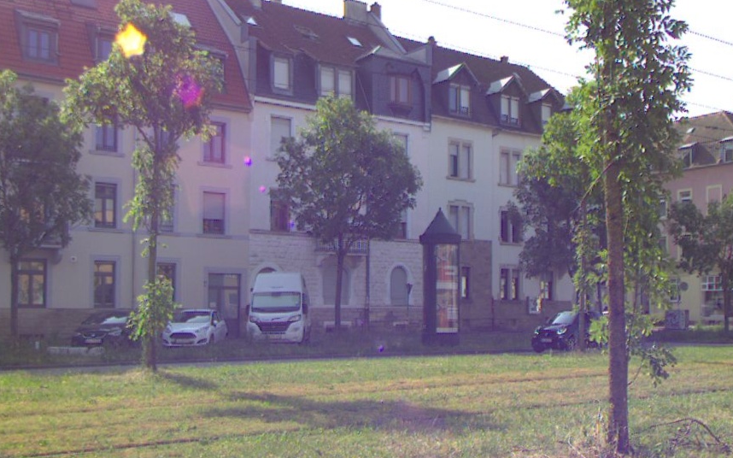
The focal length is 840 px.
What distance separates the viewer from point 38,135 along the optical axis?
84.6 ft

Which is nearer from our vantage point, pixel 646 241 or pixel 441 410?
pixel 646 241

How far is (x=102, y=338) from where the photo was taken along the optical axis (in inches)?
984

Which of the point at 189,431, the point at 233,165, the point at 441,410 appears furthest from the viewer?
the point at 233,165

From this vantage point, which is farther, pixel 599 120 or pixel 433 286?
pixel 433 286

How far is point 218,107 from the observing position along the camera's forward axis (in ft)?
133

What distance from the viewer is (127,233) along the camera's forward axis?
37393 millimetres

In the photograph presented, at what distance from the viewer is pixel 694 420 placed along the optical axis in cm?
865

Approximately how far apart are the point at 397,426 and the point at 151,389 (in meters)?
5.20

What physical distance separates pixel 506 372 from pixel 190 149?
1086 inches

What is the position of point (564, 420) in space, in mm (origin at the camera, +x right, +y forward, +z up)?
(1961, 8318, -1834)

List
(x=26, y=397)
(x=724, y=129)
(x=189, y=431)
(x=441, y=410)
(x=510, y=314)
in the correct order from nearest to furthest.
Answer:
(x=189, y=431) < (x=441, y=410) < (x=26, y=397) < (x=510, y=314) < (x=724, y=129)

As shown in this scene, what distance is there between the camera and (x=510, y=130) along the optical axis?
5216cm

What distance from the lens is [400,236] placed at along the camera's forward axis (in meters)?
46.2

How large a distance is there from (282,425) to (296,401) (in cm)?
241

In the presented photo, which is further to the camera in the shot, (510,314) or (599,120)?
(510,314)

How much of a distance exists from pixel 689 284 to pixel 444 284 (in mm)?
42931

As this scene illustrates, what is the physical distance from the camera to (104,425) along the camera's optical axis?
8678mm

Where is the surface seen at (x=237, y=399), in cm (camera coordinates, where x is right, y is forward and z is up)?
(-170, 1085, -215)

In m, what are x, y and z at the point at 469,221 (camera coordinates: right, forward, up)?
(5.96, 49.43, 0.36)

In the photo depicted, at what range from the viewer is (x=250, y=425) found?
8633 millimetres

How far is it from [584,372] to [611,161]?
8.40 m

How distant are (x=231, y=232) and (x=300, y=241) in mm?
3919
